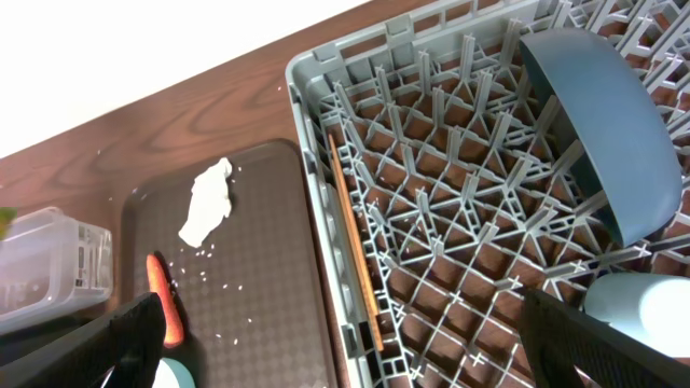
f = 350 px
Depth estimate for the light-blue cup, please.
Approx. 269mm
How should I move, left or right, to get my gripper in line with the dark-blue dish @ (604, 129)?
Right
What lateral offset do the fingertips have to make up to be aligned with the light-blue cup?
Right by 236mm
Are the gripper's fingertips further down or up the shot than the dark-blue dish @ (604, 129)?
Down
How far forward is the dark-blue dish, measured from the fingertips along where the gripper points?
Approx. 153mm
